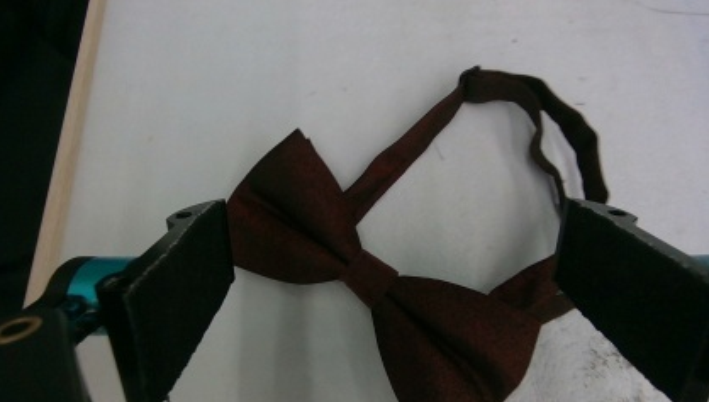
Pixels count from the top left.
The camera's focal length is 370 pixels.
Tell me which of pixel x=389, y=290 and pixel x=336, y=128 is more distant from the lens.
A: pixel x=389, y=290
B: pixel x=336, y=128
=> B: pixel x=336, y=128
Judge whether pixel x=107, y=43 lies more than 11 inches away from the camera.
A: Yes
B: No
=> B: No
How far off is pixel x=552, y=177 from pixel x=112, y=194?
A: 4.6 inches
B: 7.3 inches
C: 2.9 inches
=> B: 7.3 inches
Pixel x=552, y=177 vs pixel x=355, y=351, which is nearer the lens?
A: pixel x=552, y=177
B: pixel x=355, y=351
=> B: pixel x=355, y=351
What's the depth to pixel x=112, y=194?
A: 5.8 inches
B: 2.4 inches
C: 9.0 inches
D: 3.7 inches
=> A: 5.8 inches
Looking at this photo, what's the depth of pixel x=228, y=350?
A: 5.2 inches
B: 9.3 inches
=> A: 5.2 inches
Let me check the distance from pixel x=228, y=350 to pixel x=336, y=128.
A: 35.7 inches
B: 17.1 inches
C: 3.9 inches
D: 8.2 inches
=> C: 3.9 inches
